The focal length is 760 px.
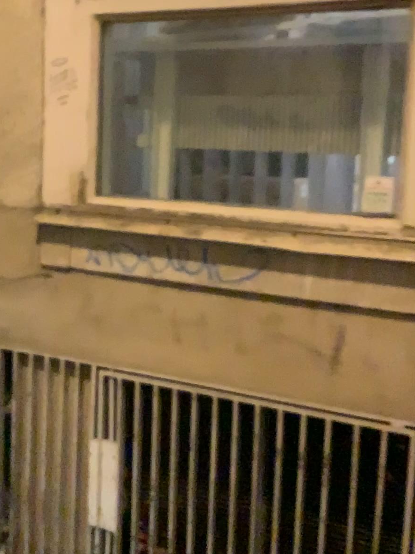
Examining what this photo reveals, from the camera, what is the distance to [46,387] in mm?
2002

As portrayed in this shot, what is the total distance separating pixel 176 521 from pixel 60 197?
0.91 metres

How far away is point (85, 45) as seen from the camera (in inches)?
70.7

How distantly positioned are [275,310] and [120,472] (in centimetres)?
60

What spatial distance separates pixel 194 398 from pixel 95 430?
29cm

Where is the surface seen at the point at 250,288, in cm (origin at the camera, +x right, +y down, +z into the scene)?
(10, 3, 171)

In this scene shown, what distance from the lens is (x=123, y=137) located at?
2.20 m

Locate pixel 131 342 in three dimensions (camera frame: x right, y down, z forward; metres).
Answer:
(-0.19, 0.16, 1.86)

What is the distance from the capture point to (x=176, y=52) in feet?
6.40

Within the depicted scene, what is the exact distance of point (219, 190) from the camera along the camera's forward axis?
74.6 inches

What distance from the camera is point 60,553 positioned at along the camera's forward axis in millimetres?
2047

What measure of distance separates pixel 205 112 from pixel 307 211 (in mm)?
438

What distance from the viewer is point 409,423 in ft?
5.28

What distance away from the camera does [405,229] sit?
1.54m

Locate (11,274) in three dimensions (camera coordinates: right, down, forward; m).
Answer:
(-0.52, 0.00, 1.98)

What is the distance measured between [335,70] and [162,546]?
1273 mm

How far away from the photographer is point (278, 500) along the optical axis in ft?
6.56
